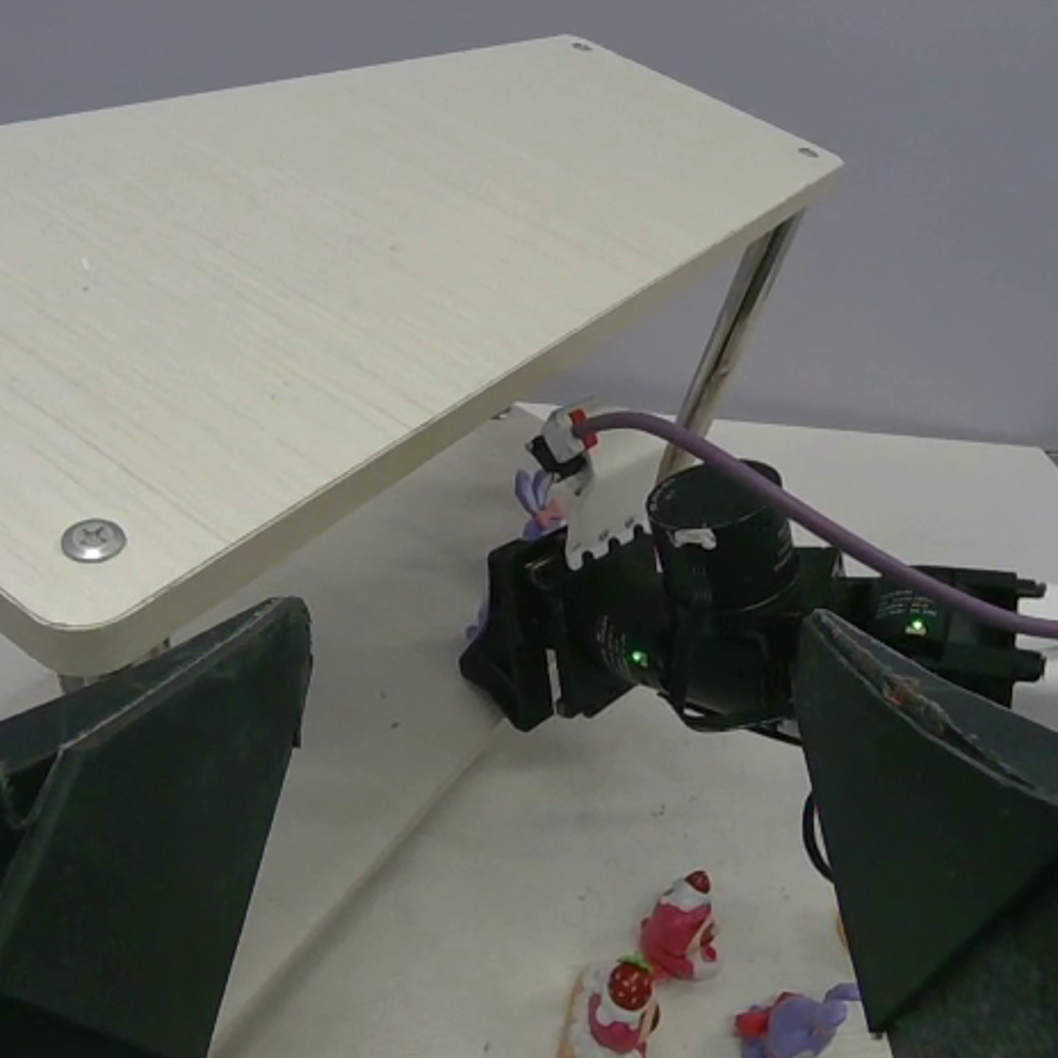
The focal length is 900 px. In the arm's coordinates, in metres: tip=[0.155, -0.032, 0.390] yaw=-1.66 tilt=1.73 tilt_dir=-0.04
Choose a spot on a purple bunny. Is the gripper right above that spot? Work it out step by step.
Purple bunny: at (790, 1027)
Spot straight below the gripper: (503, 755)
Offset right in the image ≈ 0.201 m
Offset up in the image ≈ 0.071 m, ignoring height (the point only appears below the landing spot because of the viewpoint)
Image right, in the arm's axes = (cos(yaw), sin(yaw)) = (cos(-1.66), sin(-1.66)) = (-0.089, -0.996)
Image up, in the arm's axes = (-sin(yaw), cos(yaw)) = (0.996, -0.089)
Move = offset right × image right + offset up × image up = 0.201 × (-0.089, -0.996) + 0.071 × (0.996, -0.089) = (0.053, -0.207) m
Goal = tip + move = (0.155, -0.032) + (0.053, -0.207) = (0.208, -0.239) m
Distance to move = √(0.053² + (-0.207)²) = 0.214 m
Lined up (within 0.02 m)? 0.214 ≥ 0.02, so no
